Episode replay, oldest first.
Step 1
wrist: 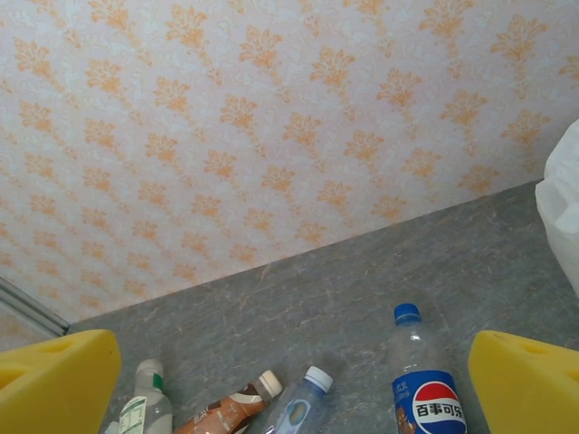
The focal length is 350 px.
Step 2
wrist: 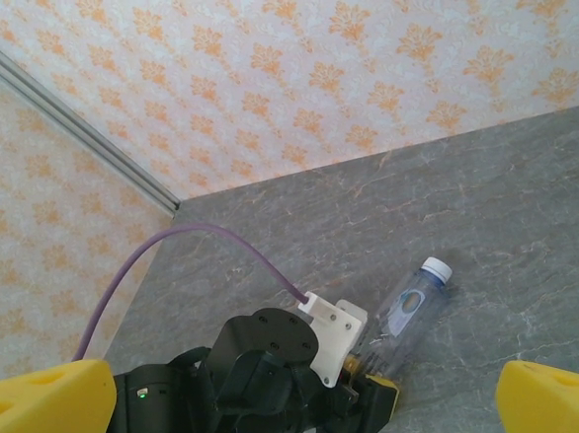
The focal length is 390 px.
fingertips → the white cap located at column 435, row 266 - 37.0 centimeters
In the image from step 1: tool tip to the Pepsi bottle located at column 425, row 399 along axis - 15.7 centimeters
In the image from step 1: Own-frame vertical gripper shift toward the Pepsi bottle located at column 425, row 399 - down
